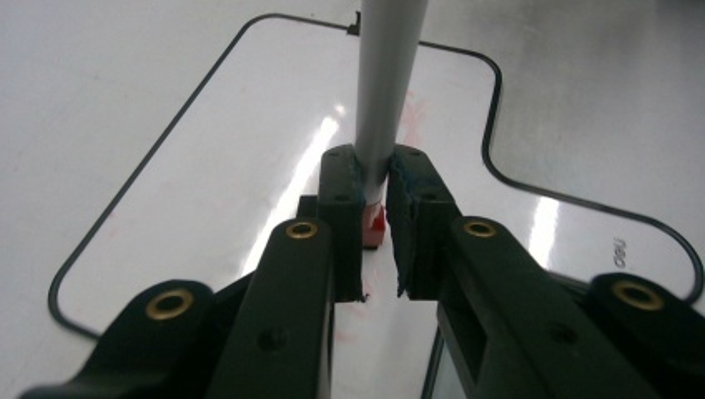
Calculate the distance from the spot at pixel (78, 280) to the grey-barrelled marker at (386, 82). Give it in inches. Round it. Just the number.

6

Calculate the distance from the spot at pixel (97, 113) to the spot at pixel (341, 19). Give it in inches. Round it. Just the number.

6

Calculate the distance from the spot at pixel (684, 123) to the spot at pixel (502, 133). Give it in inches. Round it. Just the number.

4

